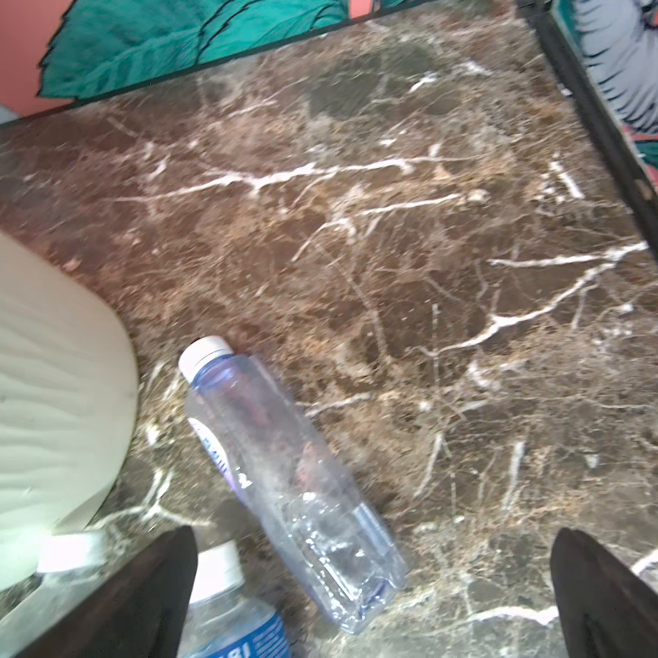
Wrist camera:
The left/right displacement of the purple-label bottle relative to the tool tip is 4.3cm to the left.
